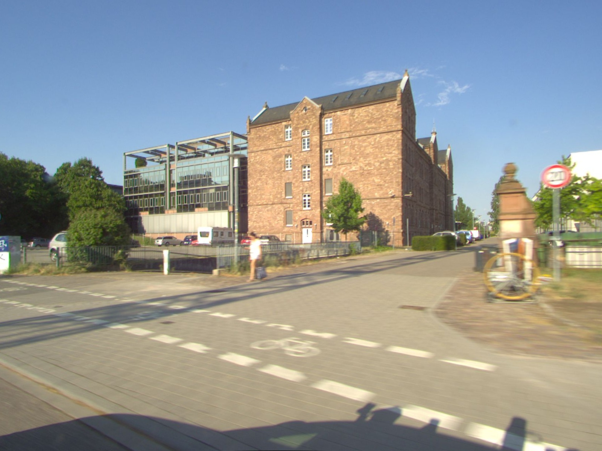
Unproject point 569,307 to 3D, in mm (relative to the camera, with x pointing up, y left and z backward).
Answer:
(-1567, -5270, -7602)

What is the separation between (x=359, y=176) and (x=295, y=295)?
39.1 meters

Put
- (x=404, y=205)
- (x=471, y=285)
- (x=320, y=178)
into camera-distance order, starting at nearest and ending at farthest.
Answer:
(x=471, y=285) → (x=404, y=205) → (x=320, y=178)

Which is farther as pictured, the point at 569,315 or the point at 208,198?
the point at 208,198

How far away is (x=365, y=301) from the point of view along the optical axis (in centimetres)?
878

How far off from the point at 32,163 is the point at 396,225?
2938 inches

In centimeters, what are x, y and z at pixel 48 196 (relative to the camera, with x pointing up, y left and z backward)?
(460, 4110, -5780)

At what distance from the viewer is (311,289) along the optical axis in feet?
34.4

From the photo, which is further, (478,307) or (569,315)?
(478,307)

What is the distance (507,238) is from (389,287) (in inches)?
181

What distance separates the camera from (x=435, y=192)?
221 feet

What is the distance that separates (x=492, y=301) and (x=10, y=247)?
18.5 metres

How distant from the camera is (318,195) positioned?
48.9 m

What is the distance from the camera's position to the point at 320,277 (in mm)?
13856

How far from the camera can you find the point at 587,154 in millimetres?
59540

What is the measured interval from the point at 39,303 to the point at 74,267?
8.04 meters

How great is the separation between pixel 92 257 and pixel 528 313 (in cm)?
1673

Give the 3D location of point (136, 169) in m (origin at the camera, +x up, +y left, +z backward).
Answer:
(9.96, 30.30, -66.60)

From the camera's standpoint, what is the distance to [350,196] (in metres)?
39.5

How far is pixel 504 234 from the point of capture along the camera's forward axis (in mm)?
12605

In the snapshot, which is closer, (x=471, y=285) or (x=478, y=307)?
(x=478, y=307)

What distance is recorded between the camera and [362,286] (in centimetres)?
1104

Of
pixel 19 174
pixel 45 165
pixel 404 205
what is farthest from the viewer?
pixel 45 165
